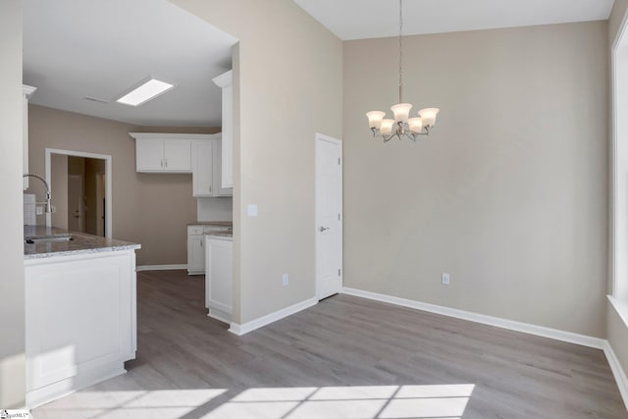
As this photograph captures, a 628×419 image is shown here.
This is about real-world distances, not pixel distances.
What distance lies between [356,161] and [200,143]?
308 cm

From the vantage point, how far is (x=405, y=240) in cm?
394

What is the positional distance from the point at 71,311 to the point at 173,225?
4.23m

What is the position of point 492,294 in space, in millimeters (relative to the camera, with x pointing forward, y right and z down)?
(3412, 1824, 874)

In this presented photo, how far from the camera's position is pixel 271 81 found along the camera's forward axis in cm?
335

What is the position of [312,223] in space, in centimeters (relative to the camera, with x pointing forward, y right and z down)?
(396, -2, 16)

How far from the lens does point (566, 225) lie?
305 centimetres

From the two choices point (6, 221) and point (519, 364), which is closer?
point (6, 221)

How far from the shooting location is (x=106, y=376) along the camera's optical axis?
2320mm

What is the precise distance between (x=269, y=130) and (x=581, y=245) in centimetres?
309

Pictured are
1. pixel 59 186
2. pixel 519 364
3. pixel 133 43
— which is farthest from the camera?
pixel 59 186

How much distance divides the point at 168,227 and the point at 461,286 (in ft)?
16.5

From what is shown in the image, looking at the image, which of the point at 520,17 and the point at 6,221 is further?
the point at 520,17

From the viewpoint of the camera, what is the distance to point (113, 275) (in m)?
2.32

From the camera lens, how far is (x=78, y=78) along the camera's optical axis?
3865 mm

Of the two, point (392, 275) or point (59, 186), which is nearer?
point (392, 275)

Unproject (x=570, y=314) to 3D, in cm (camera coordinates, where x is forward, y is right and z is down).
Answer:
(305, 235, 96)

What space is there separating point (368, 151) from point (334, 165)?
467mm

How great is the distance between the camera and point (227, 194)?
575 centimetres

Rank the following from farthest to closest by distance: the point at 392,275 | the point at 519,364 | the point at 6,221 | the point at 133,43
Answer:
the point at 392,275
the point at 133,43
the point at 519,364
the point at 6,221

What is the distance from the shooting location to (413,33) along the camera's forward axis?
12.5 feet

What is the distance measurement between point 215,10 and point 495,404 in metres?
3.56

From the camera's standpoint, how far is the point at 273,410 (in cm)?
200
